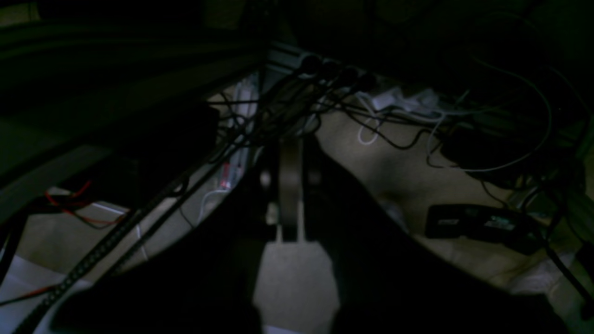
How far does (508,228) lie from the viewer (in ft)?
3.244

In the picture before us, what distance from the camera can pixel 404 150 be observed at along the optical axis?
2.934ft

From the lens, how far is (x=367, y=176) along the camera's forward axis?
37.50 inches

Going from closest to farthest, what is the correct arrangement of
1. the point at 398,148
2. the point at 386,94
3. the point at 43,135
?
1. the point at 43,135
2. the point at 386,94
3. the point at 398,148

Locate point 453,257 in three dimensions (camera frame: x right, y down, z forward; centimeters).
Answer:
(67.0, 38.9, 109.2)

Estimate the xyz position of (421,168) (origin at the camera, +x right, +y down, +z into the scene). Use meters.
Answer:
(0.447, 0.004, 0.921)

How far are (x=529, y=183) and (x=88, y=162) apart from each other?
1.168 metres

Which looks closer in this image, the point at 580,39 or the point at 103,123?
the point at 103,123

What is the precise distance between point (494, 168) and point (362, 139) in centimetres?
43.1

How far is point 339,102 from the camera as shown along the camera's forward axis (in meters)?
0.827

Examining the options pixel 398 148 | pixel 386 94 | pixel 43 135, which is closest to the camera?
pixel 43 135

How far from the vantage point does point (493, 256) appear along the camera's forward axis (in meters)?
1.072

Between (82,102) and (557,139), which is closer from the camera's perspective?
(82,102)

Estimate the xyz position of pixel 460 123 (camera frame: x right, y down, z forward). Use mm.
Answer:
(506, -137, 790)

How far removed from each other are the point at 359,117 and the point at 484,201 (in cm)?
59.8

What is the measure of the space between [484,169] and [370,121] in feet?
1.324

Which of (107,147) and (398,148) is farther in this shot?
(398,148)

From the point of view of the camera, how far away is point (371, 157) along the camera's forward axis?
3.009 feet

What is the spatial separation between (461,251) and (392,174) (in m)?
0.494

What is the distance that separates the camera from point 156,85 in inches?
8.01

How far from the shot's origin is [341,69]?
27.31 inches

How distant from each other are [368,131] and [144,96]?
0.770m

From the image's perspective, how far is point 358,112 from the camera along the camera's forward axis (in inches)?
33.14
